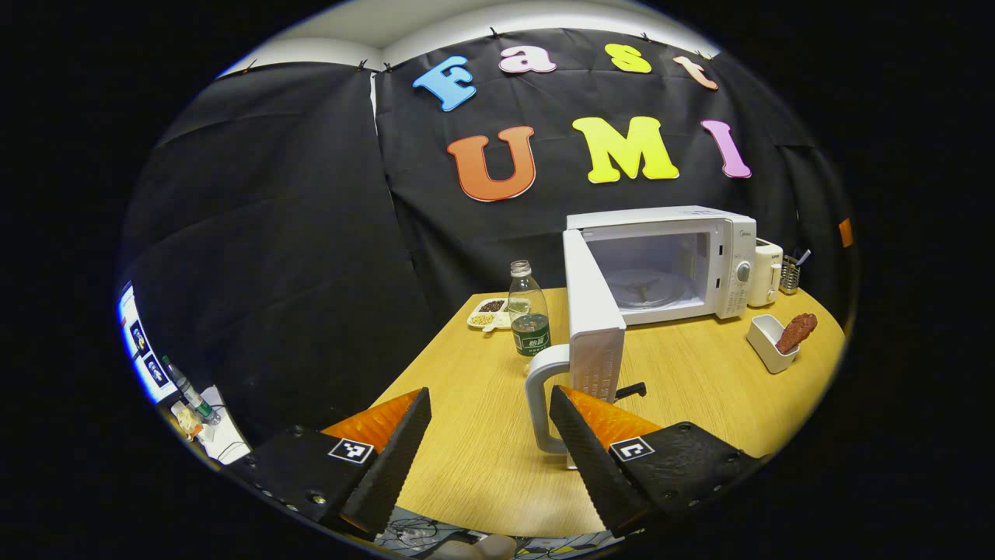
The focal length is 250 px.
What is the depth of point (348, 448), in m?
0.06
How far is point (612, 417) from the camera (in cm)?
9.7
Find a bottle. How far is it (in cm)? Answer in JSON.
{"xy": [526, 300], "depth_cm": 34.5}
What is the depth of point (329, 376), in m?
0.60
